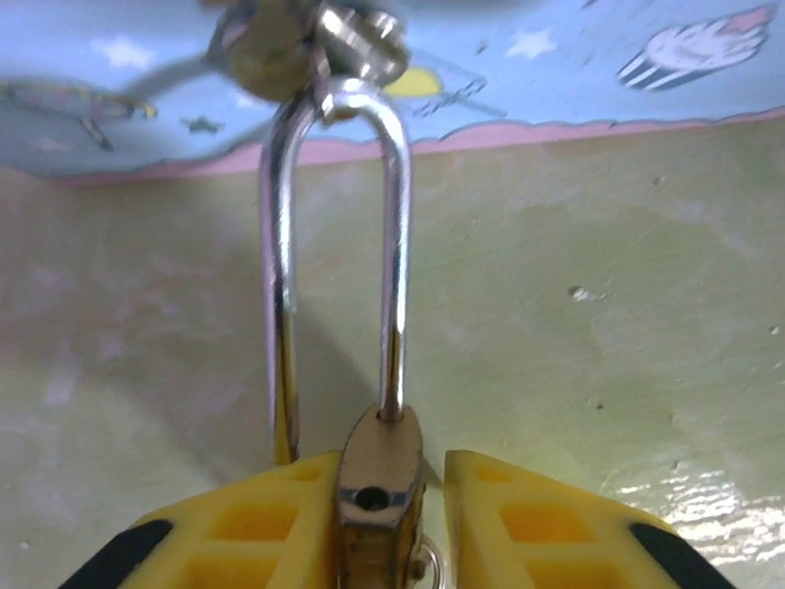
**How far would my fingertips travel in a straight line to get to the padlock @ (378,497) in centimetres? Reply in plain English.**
Estimated at 2.7 centimetres.

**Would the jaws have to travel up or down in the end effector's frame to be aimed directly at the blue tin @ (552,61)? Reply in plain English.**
Shift up.

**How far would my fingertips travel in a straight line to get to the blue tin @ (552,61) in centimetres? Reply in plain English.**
Estimated at 7.2 centimetres.

